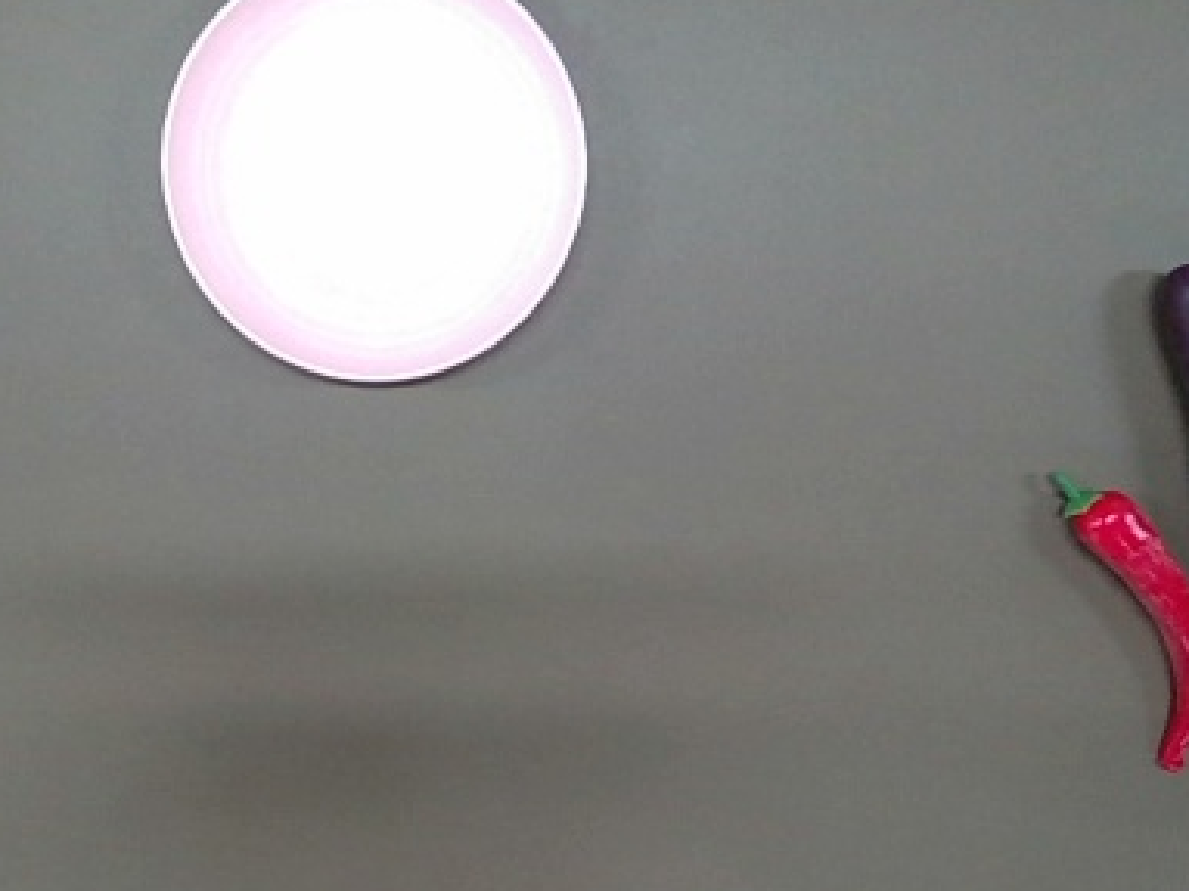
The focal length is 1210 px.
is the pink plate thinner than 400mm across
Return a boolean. true
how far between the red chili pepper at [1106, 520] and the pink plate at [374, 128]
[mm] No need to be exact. 406mm
